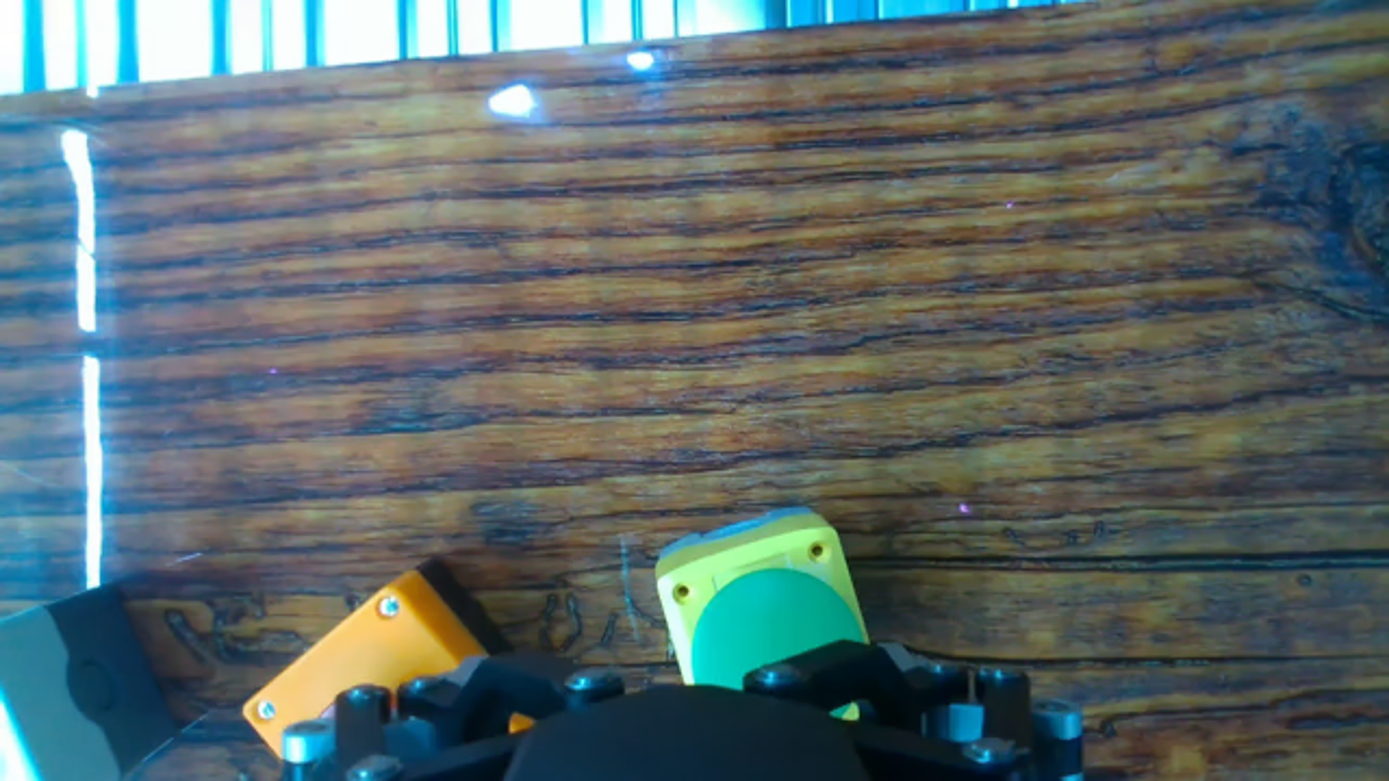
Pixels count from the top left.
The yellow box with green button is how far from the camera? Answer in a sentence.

The camera is separated from the yellow box with green button by 33.8 centimeters.

